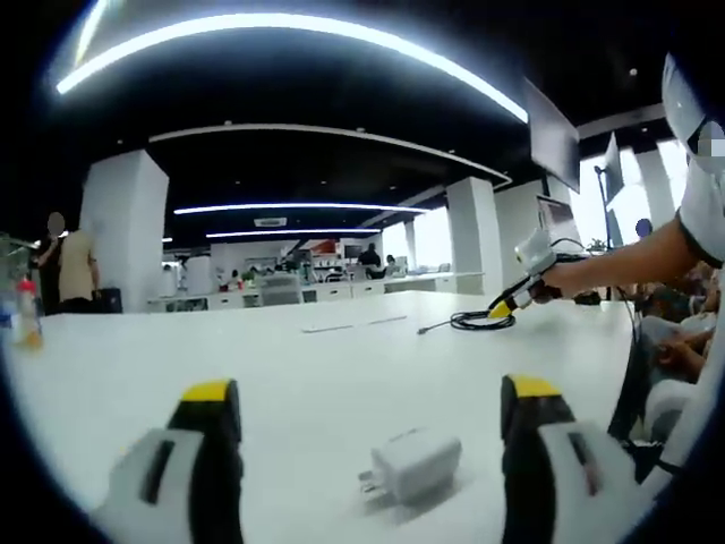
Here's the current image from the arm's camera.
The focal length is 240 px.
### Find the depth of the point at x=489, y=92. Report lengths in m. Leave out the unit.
1.64

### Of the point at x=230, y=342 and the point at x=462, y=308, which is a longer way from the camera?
point at x=462, y=308

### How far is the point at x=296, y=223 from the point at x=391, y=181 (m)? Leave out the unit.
2.69

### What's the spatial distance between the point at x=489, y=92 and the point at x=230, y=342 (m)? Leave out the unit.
2.74

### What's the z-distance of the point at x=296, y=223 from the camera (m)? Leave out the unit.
5.85

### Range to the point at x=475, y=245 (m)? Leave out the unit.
4.21

